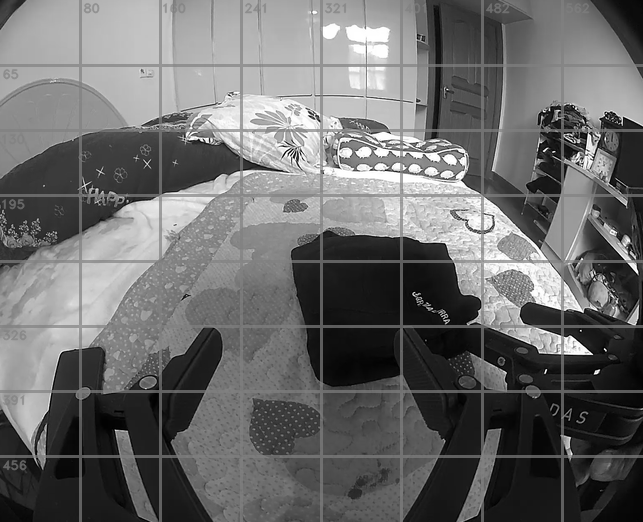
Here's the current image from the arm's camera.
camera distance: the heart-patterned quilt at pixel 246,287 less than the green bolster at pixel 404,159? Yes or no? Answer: Yes.
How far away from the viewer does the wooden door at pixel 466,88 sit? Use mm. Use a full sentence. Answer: The photo places the wooden door at pixel 466,88 at a depth of 2005 mm.
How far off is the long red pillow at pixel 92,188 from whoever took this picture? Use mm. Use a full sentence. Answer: The range from the camera to the long red pillow at pixel 92,188 is 417 mm.
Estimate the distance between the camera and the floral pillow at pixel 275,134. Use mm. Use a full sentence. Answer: Measured from the camera, the floral pillow at pixel 275,134 is 640 mm away.
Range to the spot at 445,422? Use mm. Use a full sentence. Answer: In this image, the depth of the spot at 445,422 is roughly 62 mm.
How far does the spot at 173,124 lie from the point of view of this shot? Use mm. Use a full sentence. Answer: From the lens, the spot at 173,124 is about 607 mm away.
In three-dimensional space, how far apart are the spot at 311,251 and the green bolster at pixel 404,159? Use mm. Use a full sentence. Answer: From the spot at 311,251 to the green bolster at pixel 404,159 it is 509 mm.
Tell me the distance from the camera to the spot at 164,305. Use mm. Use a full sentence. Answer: The spot at 164,305 appears at a camera distance of 279 mm.
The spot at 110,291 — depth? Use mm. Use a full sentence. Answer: Measured from the camera, the spot at 110,291 is 288 mm away.
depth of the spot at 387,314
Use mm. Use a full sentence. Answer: Measured from the camera, the spot at 387,314 is 228 mm away.
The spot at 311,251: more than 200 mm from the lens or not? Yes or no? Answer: Yes.
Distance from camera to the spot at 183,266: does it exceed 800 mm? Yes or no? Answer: No.
